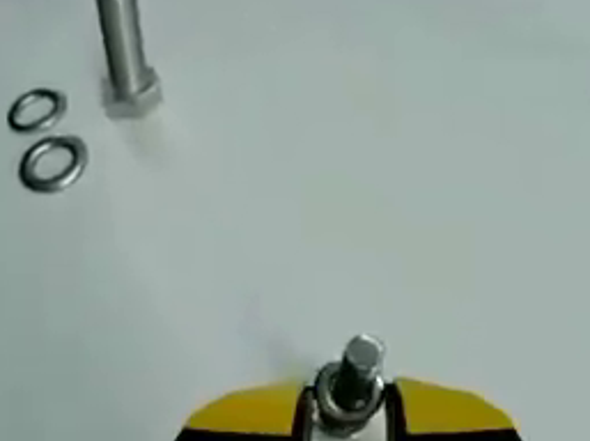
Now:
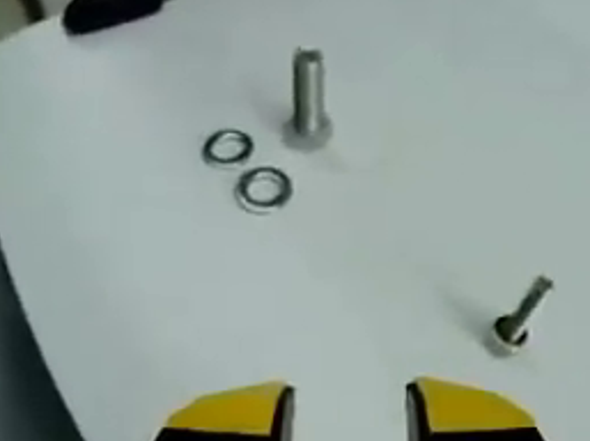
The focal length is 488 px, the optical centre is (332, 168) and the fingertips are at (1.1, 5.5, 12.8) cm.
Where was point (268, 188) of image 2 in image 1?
[54, 162]
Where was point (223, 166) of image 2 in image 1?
[24, 134]
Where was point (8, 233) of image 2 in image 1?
out of view
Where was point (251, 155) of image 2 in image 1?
[58, 120]
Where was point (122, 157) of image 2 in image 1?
out of view
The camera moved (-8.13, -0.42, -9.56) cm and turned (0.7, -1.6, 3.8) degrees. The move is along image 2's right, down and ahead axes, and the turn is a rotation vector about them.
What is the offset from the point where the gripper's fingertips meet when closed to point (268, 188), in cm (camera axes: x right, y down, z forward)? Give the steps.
Same point in image 1: (54, 162)
Lens distortion: too large to triangulate
Depth by eye ≈ 30.7 cm
Right of the camera = (x - centre x) * depth / focal length = (268 - 332) * 30.7 / 488 = -4.0 cm
Down from the camera = (y - centre y) * depth / focal length = (188 - 168) * 30.7 / 488 = 1.3 cm
Offset = (right, down, depth) - fingertips = (-4.0, 1.3, 30.7) - (1.1, 5.5, 12.8) = (-5.1, -4.2, 17.9) cm
Would closing now pinch that exact spot? no
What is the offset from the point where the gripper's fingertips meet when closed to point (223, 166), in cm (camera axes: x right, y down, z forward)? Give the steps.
Same point in image 1: (24, 134)
Lens distortion: too large to triangulate
Depth by eye ≈ 32.0 cm
Right of the camera = (x - centre x) * depth / focal length = (223 - 332) * 32.0 / 488 = -7.1 cm
Down from the camera = (y - centre y) * depth / focal length = (166 - 168) * 32.0 / 488 = -0.1 cm
Offset = (right, down, depth) - fingertips = (-7.1, -0.1, 32.0) - (1.1, 5.5, 12.8) = (-8.2, -5.6, 19.2) cm
Would closing now pinch that exact spot? no
